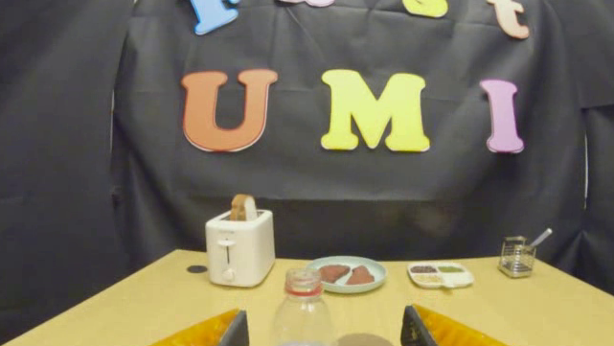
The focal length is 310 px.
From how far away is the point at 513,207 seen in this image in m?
0.924

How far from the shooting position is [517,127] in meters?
0.941

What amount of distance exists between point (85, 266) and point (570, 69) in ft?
6.656

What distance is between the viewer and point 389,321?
0.469m

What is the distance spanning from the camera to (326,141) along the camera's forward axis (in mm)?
954

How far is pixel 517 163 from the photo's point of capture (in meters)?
0.932

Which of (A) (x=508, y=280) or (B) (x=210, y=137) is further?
(B) (x=210, y=137)

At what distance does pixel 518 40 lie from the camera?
0.966 metres

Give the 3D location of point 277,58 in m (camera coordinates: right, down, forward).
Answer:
(-0.102, -0.438, 0.987)

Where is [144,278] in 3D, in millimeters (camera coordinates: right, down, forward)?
(-396, 281, 644)

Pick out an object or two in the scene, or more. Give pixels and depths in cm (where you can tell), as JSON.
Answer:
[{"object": "plate", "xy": [346, 274], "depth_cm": 69.1}, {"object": "small divided dish", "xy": [441, 276], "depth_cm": 66.1}, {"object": "bench", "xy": [561, 310], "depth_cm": 42.0}, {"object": "wire basket", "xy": [517, 256]}, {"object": "toaster", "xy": [240, 245], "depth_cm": 64.1}]

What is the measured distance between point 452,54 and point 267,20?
26.65 inches

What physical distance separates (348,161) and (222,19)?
2.500 feet

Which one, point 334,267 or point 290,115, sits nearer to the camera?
point 334,267

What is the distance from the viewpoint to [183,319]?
0.467 metres

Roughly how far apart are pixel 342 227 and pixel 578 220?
3.144ft

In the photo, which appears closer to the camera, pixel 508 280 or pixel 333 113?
pixel 508 280

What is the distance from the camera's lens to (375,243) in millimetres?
919
